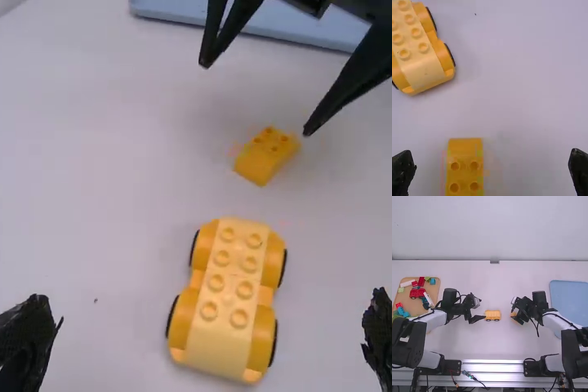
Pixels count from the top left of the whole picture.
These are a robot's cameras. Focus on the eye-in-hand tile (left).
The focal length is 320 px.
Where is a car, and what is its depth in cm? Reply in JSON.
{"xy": [228, 306], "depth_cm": 16.9}
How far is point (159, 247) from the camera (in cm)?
23.3
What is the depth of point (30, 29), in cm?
44.1
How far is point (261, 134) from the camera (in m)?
0.274
